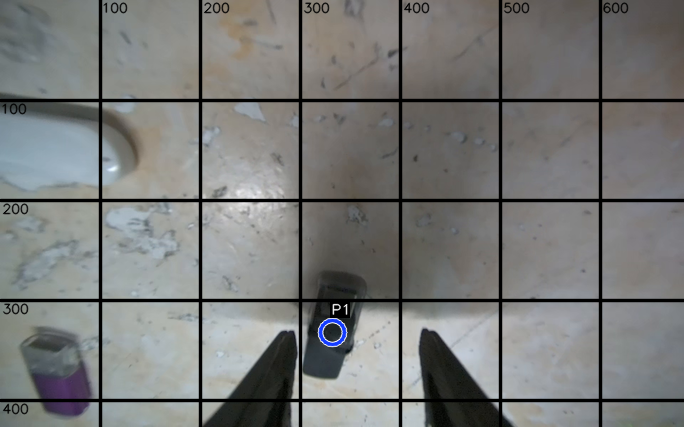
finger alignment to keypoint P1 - 7 mm left / 2 mm up
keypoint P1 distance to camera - 98 mm
